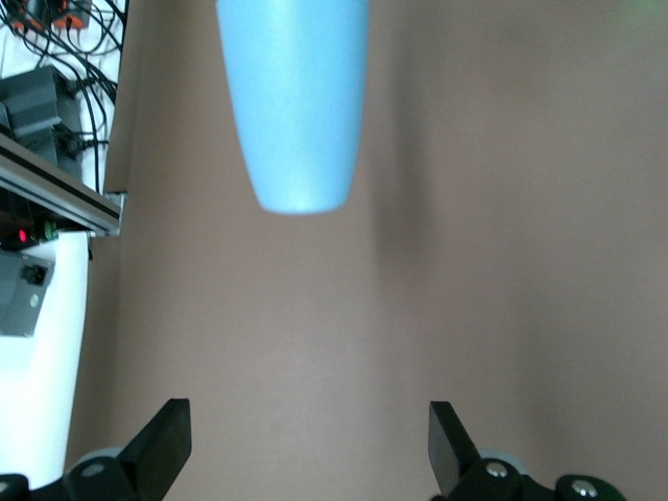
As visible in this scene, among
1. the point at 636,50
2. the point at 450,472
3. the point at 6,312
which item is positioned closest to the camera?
the point at 450,472

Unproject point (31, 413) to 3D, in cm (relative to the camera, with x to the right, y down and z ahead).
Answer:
(-43.8, 22.8, 57.6)

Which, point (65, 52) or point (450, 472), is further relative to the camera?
point (65, 52)

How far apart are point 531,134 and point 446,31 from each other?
0.764ft

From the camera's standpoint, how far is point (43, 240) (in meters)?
0.648

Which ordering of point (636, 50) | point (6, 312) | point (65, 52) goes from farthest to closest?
point (65, 52) → point (636, 50) → point (6, 312)

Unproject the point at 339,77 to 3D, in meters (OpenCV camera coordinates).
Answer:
(0.001, -0.096, 0.218)

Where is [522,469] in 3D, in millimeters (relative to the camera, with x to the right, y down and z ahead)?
(235, 271, 508)

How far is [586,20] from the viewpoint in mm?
667

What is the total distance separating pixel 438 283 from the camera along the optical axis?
0.577m

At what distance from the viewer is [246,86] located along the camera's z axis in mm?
219

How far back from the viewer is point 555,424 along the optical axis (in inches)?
20.41

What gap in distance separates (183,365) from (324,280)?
0.235 metres

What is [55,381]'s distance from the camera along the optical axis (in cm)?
58.6

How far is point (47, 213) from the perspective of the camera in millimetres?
655

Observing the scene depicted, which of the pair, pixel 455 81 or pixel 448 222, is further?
pixel 455 81

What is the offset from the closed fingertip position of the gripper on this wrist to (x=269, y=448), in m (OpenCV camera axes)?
(-0.080, 0.196, 0.374)

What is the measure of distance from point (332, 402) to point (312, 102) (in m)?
0.434

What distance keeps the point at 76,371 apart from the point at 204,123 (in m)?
0.431

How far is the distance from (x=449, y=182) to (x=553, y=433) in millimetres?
371

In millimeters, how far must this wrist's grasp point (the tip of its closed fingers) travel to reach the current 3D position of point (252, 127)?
153

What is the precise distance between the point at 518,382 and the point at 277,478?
34.3 cm

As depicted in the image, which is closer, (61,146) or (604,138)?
(604,138)

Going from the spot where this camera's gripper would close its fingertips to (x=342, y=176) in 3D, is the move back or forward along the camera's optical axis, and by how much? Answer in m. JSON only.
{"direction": "forward", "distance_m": 0.079}

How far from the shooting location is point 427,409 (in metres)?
0.535

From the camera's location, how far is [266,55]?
20.8 centimetres

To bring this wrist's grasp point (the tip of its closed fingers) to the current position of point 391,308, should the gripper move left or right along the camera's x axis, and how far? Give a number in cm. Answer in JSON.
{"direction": "right", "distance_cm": 8.8}
